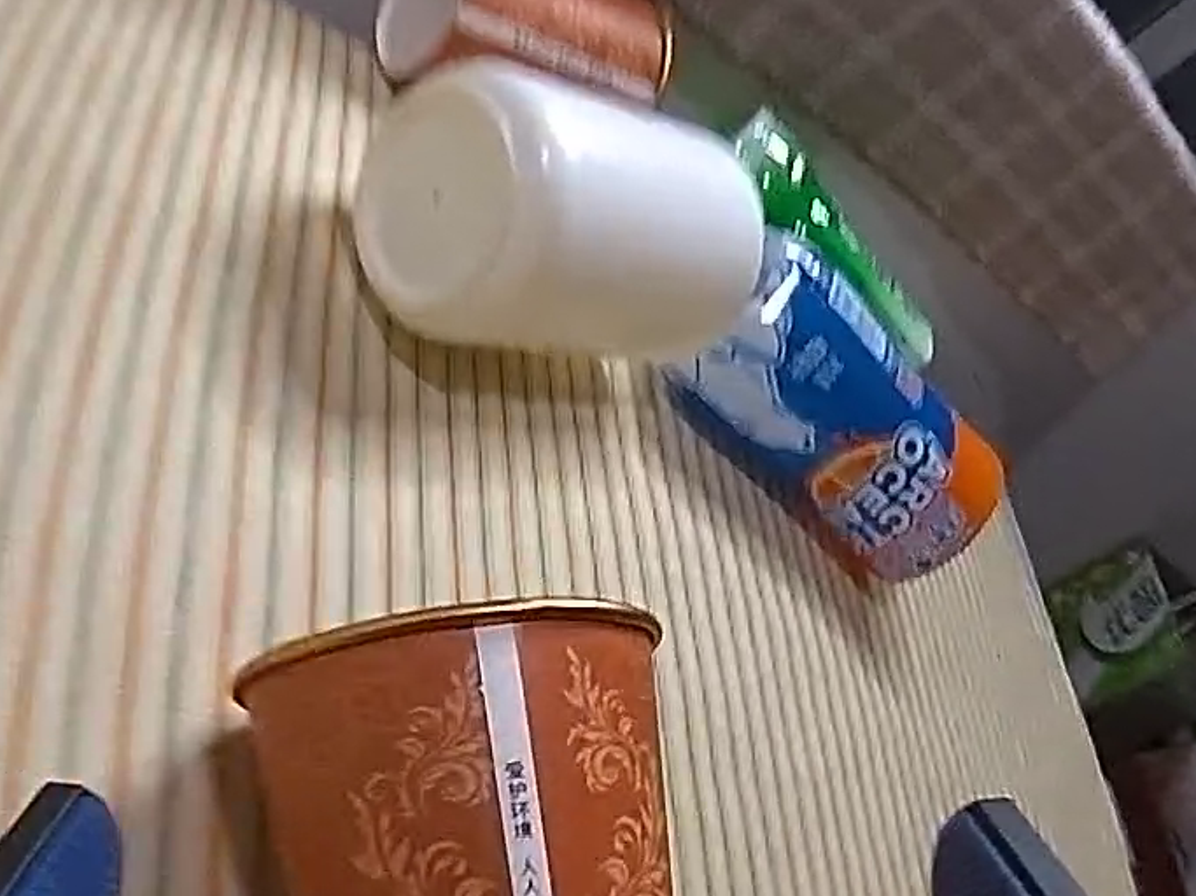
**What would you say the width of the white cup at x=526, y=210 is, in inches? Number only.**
2.6

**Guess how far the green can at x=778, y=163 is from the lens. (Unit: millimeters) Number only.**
370

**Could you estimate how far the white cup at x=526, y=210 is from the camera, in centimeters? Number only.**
23.3

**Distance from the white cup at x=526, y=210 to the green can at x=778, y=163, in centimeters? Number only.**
17.6

